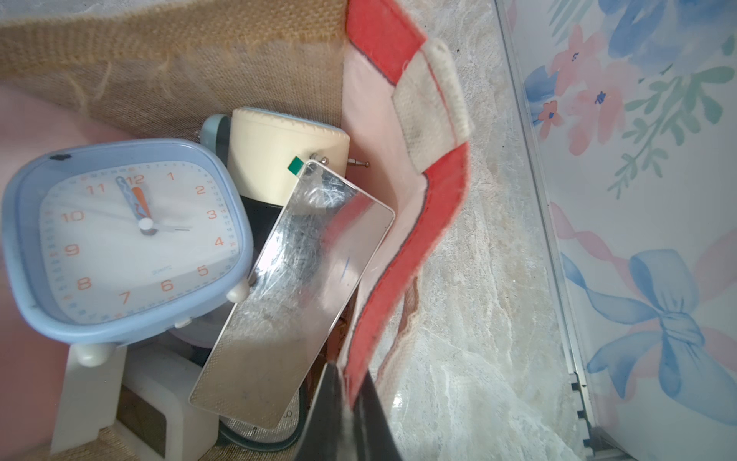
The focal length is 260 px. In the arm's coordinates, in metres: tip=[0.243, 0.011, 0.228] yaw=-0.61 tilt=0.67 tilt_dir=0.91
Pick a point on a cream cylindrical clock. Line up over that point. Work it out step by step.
Cream cylindrical clock: pixel (286, 147)
Spot straight below the gripper: (357, 377)
Offset right in the image ≈ -0.045 m
Offset up in the image ≈ 0.113 m
Image right, in the arm's axes = (cos(yaw), sin(yaw)) = (cos(-0.61), sin(-0.61)) = (0.820, -0.573)
Image up, in the arm's axes = (-sin(yaw), cos(yaw)) = (0.573, 0.820)
Move = offset right · image right + offset up · image up = -0.045 · (0.820, -0.573) + 0.113 · (0.573, 0.820) = (0.028, 0.118) m
Target = tip + move = (0.243, 0.011) + (0.028, 0.118) = (0.271, 0.129) m
Distance to move = √(0.028² + 0.118²) = 0.121 m
Lined up already (within 0.02 m)? 0.121 ≥ 0.02, so no
